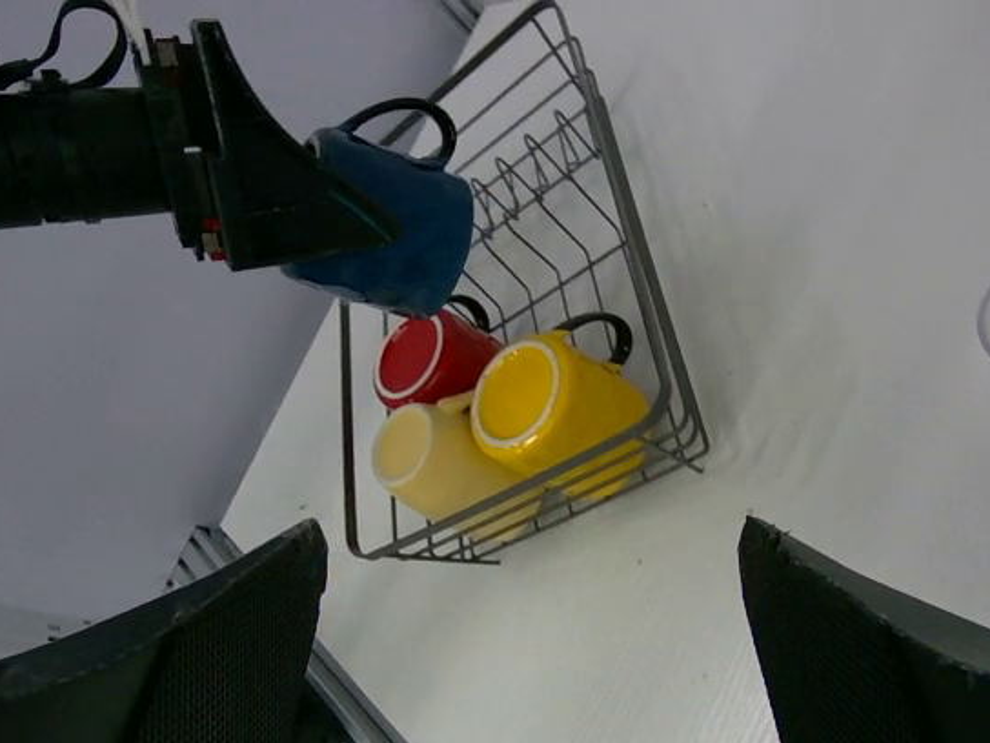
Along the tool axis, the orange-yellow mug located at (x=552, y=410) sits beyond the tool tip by 7.7 inches.
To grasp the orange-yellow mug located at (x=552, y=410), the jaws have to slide right.
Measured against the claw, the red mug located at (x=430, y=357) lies left.
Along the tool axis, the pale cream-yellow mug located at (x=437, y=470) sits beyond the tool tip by 7.5 inches.
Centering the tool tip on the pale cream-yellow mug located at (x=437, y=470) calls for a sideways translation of 2.3 inches to the left.
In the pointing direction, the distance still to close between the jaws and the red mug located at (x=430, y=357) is 11.2 inches.
